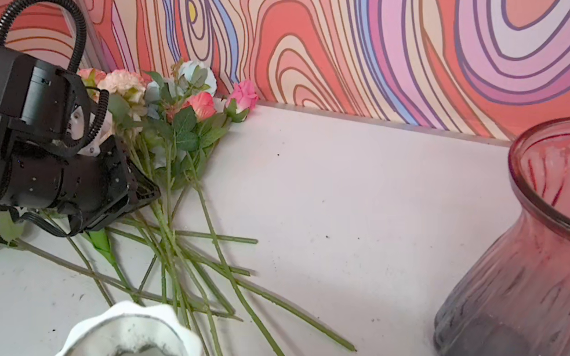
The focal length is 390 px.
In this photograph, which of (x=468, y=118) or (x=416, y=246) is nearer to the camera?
(x=416, y=246)

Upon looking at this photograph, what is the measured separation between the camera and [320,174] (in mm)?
562

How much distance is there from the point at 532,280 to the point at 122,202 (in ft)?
1.156

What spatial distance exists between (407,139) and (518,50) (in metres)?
0.159

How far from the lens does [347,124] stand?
0.639 meters

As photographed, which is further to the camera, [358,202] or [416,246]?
[358,202]

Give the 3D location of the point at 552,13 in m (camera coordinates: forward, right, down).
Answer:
(0.516, 0.299, -0.176)

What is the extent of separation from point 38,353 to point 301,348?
11.39 inches

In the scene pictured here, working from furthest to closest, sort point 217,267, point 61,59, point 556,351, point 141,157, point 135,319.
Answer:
1. point 61,59
2. point 141,157
3. point 217,267
4. point 556,351
5. point 135,319

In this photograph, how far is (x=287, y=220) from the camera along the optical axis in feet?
1.661

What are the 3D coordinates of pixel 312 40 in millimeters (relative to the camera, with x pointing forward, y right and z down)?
(632, 36, -201)

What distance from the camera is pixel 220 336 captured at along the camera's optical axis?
1.314 ft

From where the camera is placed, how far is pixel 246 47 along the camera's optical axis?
2.230 ft

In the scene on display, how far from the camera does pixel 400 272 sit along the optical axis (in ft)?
1.482

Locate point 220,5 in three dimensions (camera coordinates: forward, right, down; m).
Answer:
(0.650, -0.114, -0.270)

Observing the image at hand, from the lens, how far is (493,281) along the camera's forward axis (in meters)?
0.309

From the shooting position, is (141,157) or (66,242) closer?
(66,242)

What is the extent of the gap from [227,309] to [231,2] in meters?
0.462

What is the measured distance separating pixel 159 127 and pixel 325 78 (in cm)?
27.9

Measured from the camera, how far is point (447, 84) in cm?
60.3

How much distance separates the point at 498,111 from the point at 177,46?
53.4 centimetres

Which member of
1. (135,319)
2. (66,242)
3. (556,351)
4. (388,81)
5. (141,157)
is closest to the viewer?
(135,319)

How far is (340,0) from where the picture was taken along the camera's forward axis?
22.96 inches
